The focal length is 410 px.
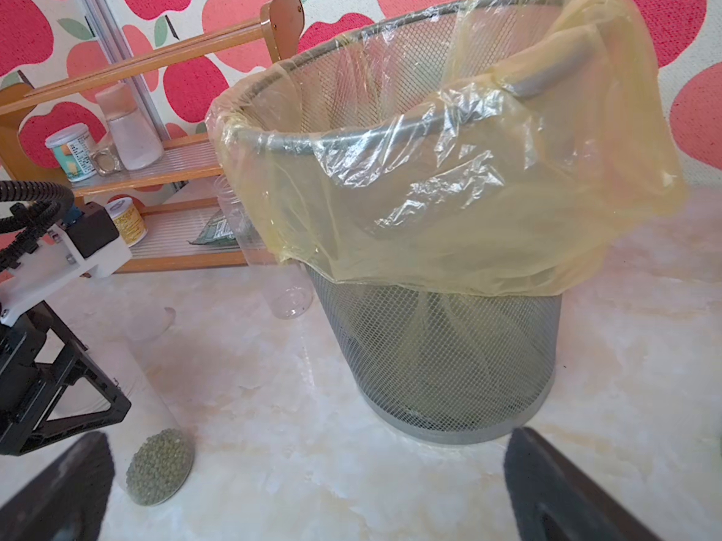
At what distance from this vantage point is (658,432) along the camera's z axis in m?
0.347

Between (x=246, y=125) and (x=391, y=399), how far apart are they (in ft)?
0.793

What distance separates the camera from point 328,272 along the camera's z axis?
0.236m

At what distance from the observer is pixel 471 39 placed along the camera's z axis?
0.345 metres

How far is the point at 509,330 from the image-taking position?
297 millimetres

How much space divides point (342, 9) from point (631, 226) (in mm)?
527

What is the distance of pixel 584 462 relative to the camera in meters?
0.338

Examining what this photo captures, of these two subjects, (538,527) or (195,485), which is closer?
(538,527)

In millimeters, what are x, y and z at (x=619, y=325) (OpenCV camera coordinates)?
(229, 43, 419)

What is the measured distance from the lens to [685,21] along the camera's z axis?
47.8 cm

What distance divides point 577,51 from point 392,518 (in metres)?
0.305

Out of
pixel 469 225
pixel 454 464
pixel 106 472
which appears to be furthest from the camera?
pixel 454 464

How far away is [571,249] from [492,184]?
68 mm

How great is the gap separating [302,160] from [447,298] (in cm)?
12.1

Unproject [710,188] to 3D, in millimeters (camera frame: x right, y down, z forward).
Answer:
(399, -94, 533)

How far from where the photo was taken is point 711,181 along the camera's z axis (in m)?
0.565

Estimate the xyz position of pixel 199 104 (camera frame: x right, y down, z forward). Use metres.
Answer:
(-0.338, -0.325, 0.789)

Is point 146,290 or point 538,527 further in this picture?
point 146,290

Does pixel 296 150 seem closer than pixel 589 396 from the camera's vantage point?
Yes

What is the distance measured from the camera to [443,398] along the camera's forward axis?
0.335 m

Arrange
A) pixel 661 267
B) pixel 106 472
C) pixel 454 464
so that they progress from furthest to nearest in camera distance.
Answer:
pixel 661 267 > pixel 454 464 > pixel 106 472

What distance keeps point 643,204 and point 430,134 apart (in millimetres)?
117

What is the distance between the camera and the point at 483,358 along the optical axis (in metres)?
0.305
